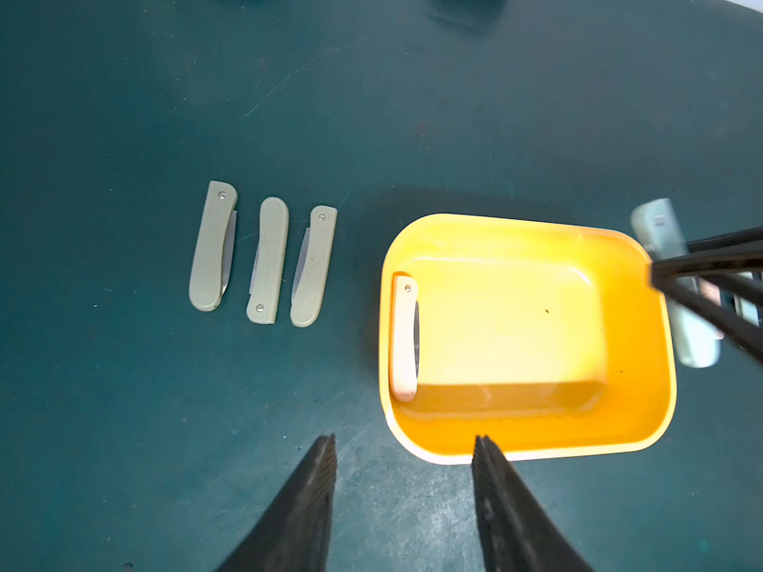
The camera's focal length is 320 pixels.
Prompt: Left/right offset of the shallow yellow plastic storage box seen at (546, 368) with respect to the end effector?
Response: Just about 5.1 inches to the right.

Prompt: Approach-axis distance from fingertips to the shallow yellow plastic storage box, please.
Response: Around 6.7 inches to go.

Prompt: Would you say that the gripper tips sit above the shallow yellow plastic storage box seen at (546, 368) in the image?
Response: No.

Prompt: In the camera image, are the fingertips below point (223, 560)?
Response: No.

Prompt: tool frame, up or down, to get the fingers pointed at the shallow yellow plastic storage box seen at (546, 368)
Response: Shift down.

